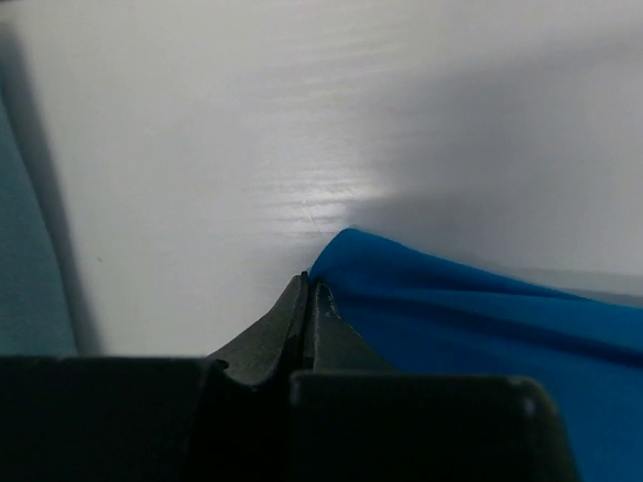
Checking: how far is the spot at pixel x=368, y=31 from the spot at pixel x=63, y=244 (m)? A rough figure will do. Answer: 0.14 m
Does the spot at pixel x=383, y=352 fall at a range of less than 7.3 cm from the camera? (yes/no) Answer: no
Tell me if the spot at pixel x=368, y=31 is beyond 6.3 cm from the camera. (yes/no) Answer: yes
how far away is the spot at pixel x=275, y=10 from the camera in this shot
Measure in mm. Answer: 146 mm
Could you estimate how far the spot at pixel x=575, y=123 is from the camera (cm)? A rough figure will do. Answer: 13 cm
